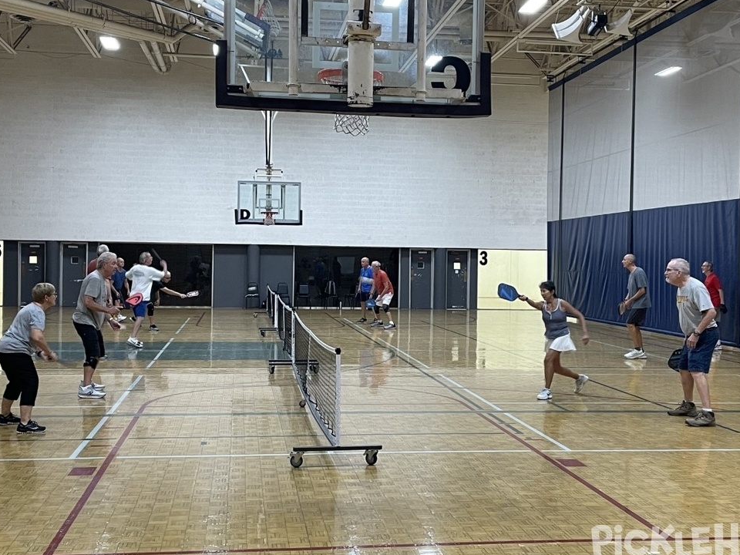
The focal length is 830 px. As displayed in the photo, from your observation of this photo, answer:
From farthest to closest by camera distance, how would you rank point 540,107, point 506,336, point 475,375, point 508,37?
1. point 540,107
2. point 508,37
3. point 506,336
4. point 475,375

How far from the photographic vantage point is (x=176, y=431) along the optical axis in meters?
8.92

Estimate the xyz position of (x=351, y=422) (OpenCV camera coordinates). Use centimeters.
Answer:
(-21, 165, 940)

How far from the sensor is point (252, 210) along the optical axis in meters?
29.9

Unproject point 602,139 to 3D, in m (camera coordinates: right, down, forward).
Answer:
(7.51, -4.47, 26.38)

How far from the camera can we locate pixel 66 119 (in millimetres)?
29947

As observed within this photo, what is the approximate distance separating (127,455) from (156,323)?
16793 millimetres

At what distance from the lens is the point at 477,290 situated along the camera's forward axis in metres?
33.0

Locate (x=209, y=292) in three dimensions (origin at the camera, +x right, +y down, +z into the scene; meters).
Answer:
(-6.07, 0.57, 31.53)

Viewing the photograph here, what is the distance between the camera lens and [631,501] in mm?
6314

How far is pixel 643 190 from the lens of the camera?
23.4 m

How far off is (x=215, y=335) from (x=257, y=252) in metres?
11.4

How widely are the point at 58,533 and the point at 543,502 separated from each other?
3.48 meters

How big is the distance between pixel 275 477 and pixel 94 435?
2.60m

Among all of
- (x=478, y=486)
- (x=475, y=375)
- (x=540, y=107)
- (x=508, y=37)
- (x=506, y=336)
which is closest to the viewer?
(x=478, y=486)

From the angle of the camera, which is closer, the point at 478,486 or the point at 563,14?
the point at 478,486

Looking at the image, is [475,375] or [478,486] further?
[475,375]

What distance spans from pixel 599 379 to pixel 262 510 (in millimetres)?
8434

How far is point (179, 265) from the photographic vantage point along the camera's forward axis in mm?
31269

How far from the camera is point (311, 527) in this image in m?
5.67

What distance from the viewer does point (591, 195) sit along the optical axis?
27.4 meters

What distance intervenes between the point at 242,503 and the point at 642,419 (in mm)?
5499
